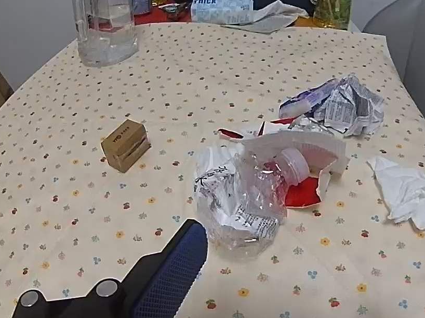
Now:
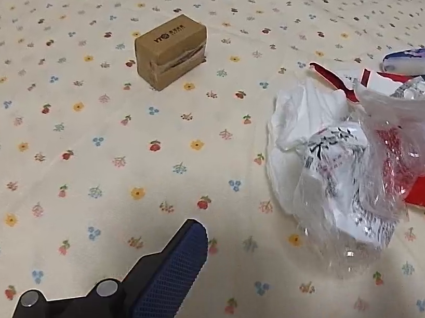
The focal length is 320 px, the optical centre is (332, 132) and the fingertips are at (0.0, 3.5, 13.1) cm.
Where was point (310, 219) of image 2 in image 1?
[211, 224]
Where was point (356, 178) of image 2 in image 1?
[231, 193]
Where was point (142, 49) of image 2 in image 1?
[106, 148]
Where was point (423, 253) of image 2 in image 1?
[311, 239]
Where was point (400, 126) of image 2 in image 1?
[275, 156]
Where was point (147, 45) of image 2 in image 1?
[108, 145]
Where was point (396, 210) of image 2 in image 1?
[274, 210]
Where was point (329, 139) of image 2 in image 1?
[209, 173]
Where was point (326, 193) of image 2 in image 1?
[213, 205]
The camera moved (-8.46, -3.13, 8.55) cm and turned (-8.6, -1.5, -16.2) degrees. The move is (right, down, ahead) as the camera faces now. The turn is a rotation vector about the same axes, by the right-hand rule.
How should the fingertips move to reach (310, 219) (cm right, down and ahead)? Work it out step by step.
Match in image 1: (211, 224)
Lens distortion: too large to triangulate
Depth ≈ 14.1 cm
Right of the camera ≈ -1.0 cm
Down from the camera ≈ 4.0 cm
Offset = (right, down, depth) − fingertips = (-1.0, 4.0, 14.1) − (0.0, 3.5, 13.1) = (-1.0, 0.5, 1.0) cm
If I closed now, would that point be between the fingertips? maybe
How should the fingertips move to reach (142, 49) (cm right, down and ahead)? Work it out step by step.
Match in image 1: (106, 148)
Lens distortion: too large to triangulate
Depth ≈ 17.2 cm
Right of the camera ≈ -12.1 cm
Down from the camera ≈ -5.2 cm
Offset = (right, down, depth) − fingertips = (-12.1, -5.2, 17.2) − (0.0, 3.5, 13.1) = (-12.1, -8.7, 4.1) cm
If I closed now, would that point be between the fingertips? no
